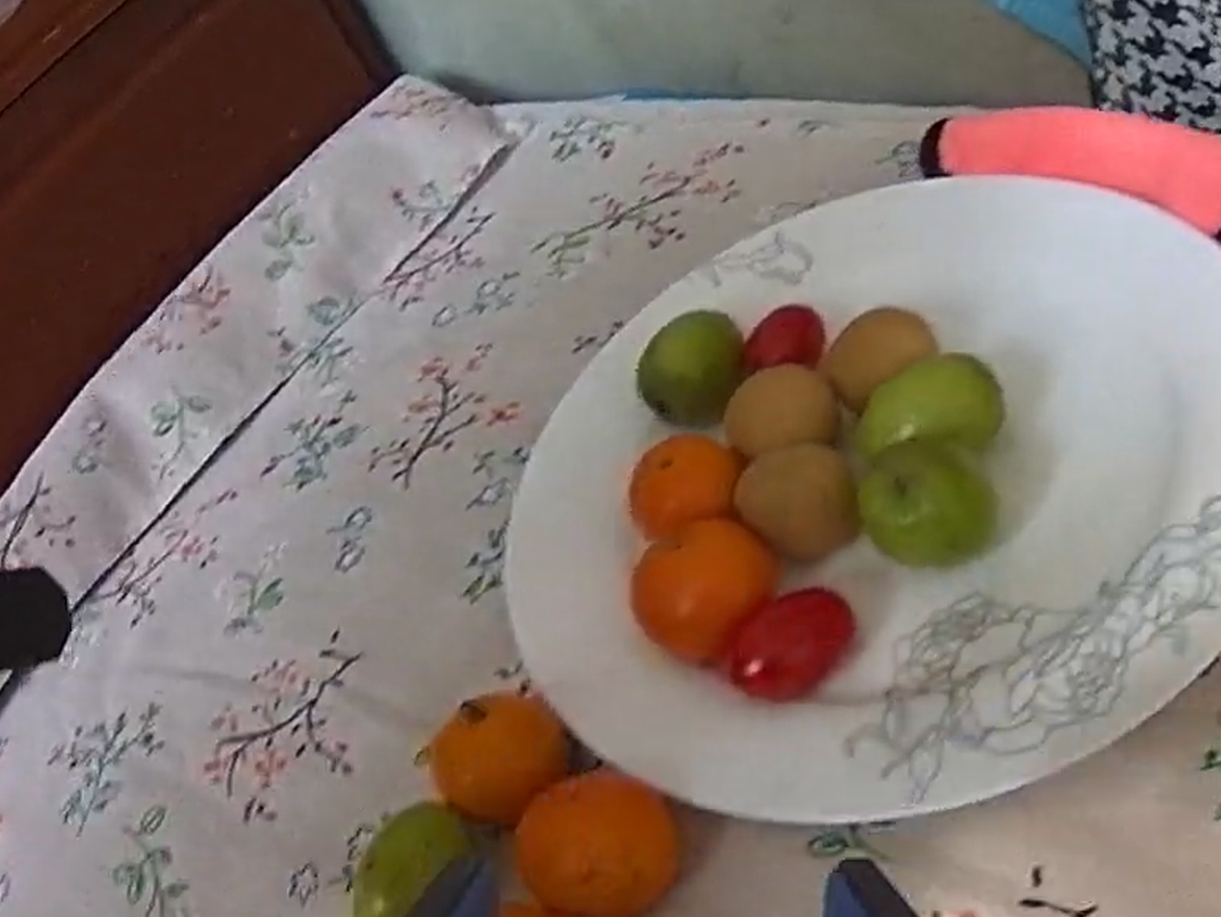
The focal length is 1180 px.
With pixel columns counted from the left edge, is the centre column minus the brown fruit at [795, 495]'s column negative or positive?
negative
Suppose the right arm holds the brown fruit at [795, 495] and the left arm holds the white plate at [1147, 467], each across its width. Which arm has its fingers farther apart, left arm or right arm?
left arm
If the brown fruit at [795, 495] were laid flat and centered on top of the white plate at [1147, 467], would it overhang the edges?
no
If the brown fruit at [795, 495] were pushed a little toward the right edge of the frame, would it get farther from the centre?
yes
